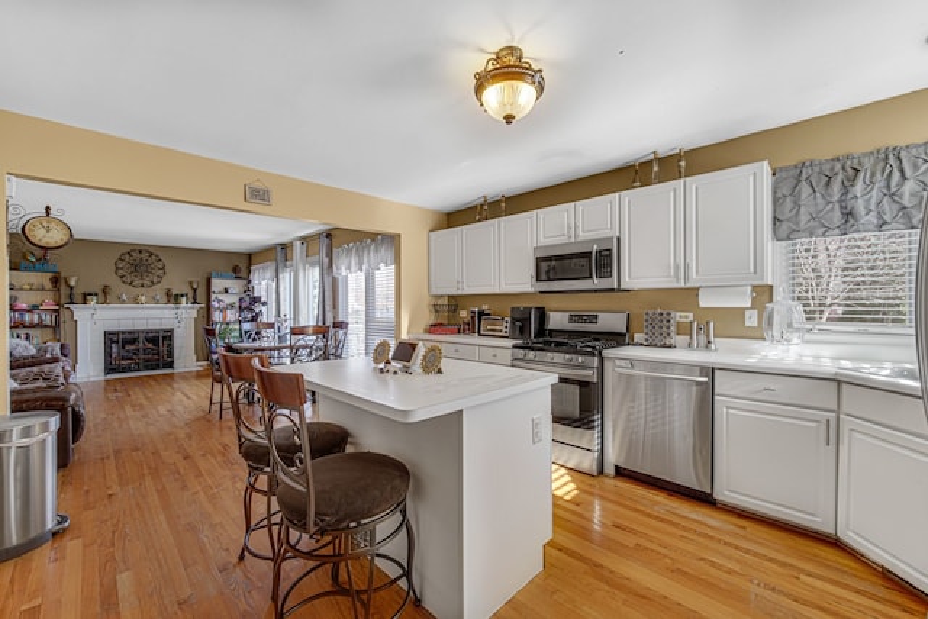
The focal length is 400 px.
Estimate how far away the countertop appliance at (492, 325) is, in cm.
430.5
